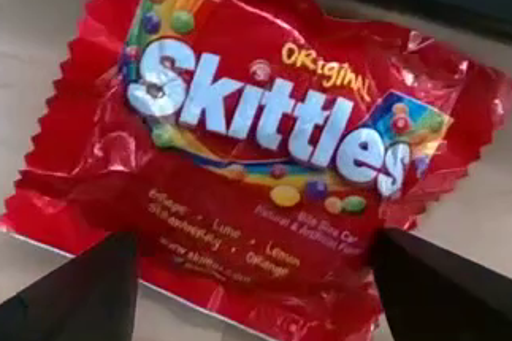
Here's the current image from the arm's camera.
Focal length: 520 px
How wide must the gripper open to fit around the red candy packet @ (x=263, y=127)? 0.078m
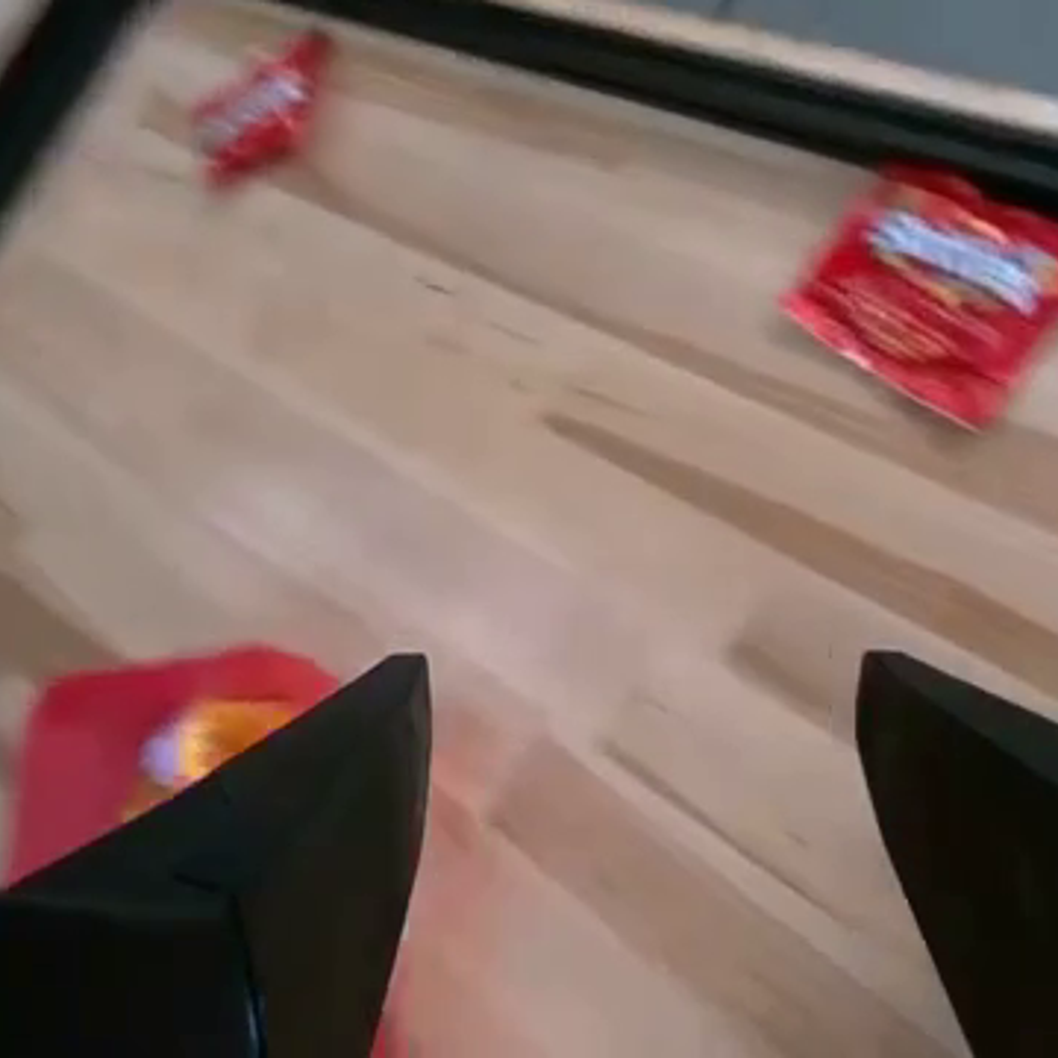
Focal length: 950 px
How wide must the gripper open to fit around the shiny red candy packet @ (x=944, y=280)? 0.082m
